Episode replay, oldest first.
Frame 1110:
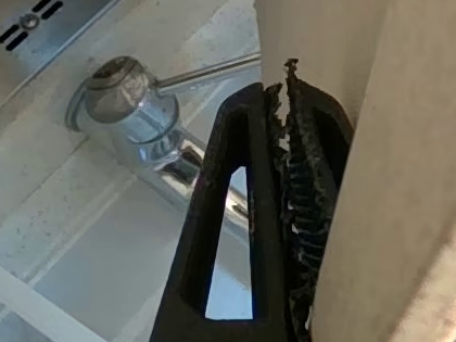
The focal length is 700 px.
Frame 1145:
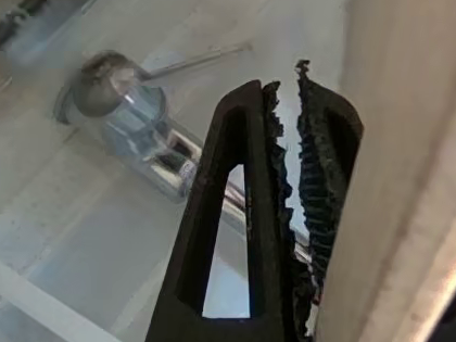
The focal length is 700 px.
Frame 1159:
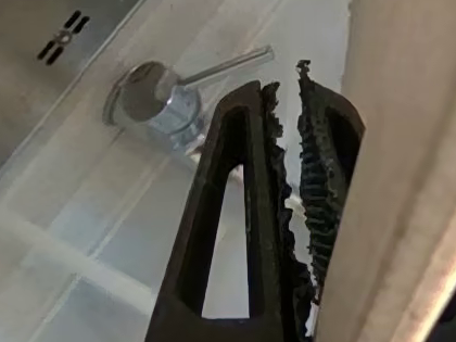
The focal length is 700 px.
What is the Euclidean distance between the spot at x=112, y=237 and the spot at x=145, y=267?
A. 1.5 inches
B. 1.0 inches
A
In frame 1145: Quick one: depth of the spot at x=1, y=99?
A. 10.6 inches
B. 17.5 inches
B
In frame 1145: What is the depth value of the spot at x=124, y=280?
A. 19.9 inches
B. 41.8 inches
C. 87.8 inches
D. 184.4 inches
A
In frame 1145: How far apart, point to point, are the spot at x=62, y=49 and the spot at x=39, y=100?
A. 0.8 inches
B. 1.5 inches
B
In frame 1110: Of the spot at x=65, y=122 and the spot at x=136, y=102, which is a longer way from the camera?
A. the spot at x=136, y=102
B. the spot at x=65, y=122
B
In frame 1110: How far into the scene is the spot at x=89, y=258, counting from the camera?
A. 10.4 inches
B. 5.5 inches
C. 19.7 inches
C
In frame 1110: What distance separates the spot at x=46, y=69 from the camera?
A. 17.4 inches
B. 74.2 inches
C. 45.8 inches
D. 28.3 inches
A
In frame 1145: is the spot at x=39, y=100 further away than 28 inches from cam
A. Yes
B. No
B
